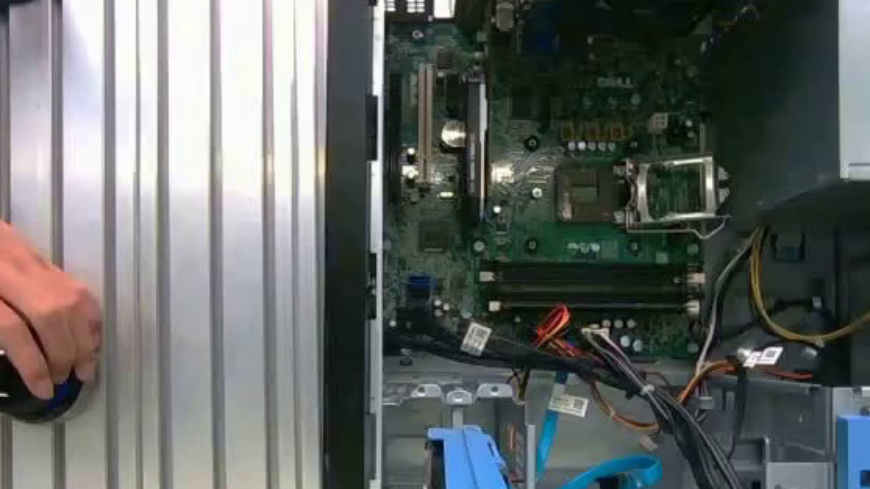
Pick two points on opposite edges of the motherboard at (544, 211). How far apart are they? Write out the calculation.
Physical span ≈ 20.9 cm
Edges: (528, 334), (565, 54)
Span in the image = sqrt((565 - 528)^2 + (334 - 54)^2) = 282 px
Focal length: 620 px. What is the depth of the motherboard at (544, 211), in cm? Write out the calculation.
Depth = focal length * physical span / span in the image = 620 * 20.9 / 282 = 46.0 cm
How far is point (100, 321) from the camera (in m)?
0.457
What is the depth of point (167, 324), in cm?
46.3
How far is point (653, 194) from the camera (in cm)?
45.2
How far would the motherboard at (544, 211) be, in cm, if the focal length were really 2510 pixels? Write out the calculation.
Depth = focal length * physical span / span in the image = 2510 * 20.9 / 282 = 186.0 cm
